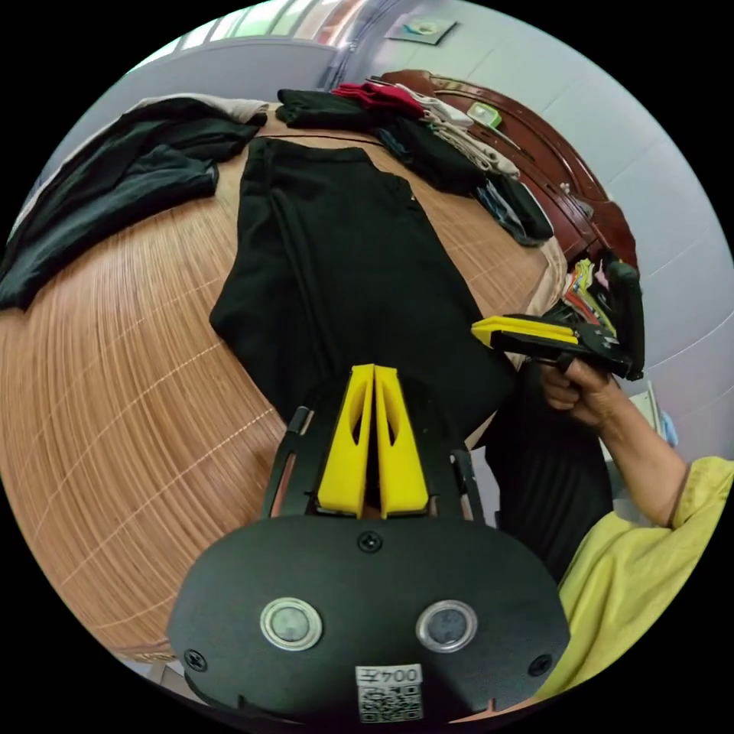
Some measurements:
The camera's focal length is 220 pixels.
the depth at the spot at (290, 276)?
(A) 113.1 cm
(B) 60.7 cm
(C) 32.6 cm
(D) 17.5 cm
D
Looking at this photo, what's the depth of the spot at (525, 241)?
(A) 34.1 cm
(B) 57.0 cm
B
Can you see whether the spot at (430, 196) or the spot at (338, 201) is farther from the camera?
(A) the spot at (338, 201)
(B) the spot at (430, 196)
B
Which would the camera see as farther away: the spot at (211, 227) or the spot at (255, 395)?
(A) the spot at (211, 227)
(B) the spot at (255, 395)
A
Find the depth of the spot at (453, 227).
(A) 37.5 cm
(B) 21.6 cm
A
